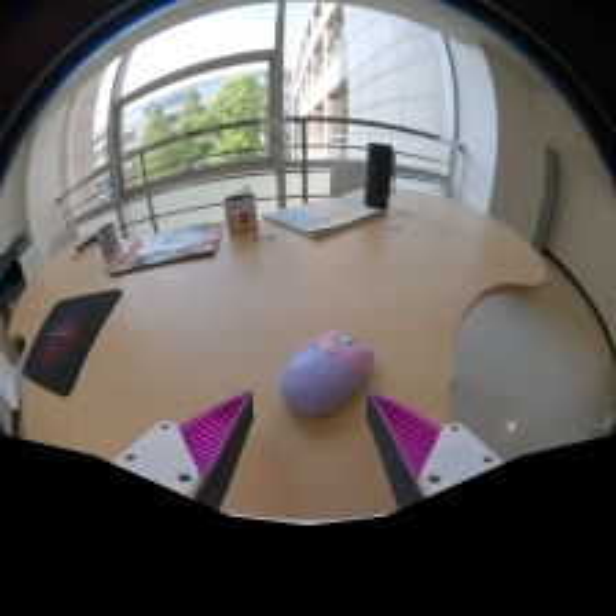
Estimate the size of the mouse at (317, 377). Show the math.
Actual size ≈ 8.3 cm
Edges: (288, 407), (352, 342)
Size in the image = √((352 − 288)² + (407 − 342)²) = 91 px
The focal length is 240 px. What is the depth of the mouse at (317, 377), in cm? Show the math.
Depth = focal length × actual size / size in the image = 240 × 8.3 / 91 = 21.9 cm
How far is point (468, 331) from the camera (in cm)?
148.9
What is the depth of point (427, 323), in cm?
29.3
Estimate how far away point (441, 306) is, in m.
0.318
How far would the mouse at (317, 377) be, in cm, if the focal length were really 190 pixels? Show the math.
Depth = focal length × actual size / size in the image = 190 × 8.3 / 91 = 17.3 cm
